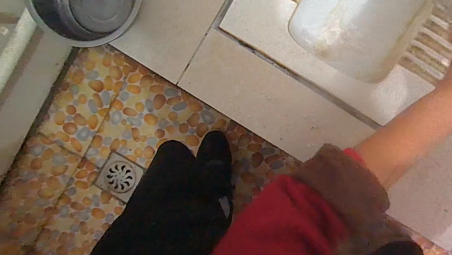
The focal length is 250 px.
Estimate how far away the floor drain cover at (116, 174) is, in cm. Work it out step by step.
Opposite edges: (124, 156), (105, 191)
Physical size ≈ 10.8 cm
Size in the image = √((124 − 105)² + (191 − 156)²) = 40 px
Depth = focal length × physical size / size in the image = 250 × 10.8 / 40 = 67.5 cm
